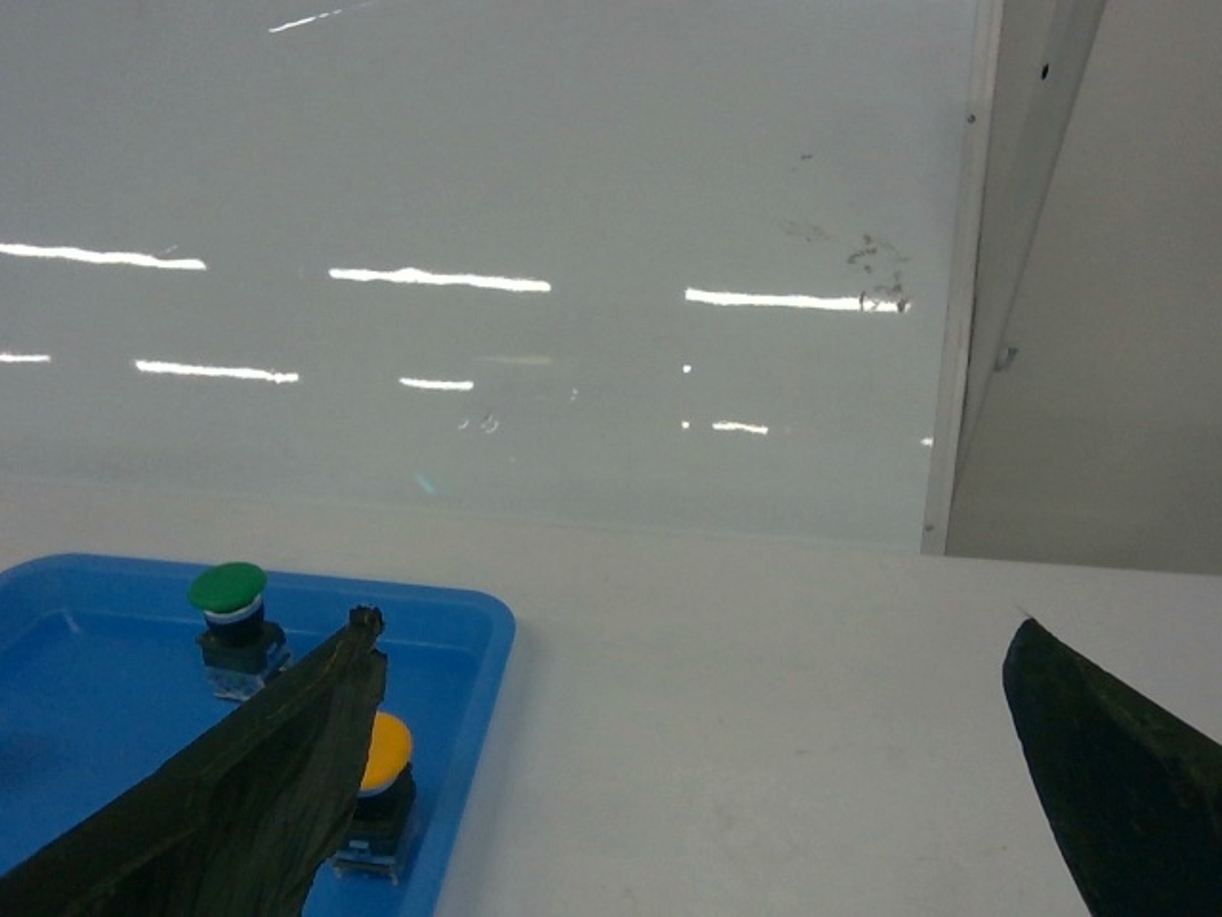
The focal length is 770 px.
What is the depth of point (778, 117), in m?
0.58
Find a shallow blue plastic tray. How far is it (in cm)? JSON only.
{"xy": [125, 644], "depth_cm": 46.9}
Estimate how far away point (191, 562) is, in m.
0.49
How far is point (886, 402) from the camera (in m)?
0.61
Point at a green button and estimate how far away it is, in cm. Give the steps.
Position in the image: (226, 587)
Edge pixels: (191, 587), (262, 587)
Apparent size = 262 - 191 = 71 px
Real size ≈ 3.6 cm
Depth = focal length * real size / apparent size = 770 * 3.6 / 71 = 39.0 cm
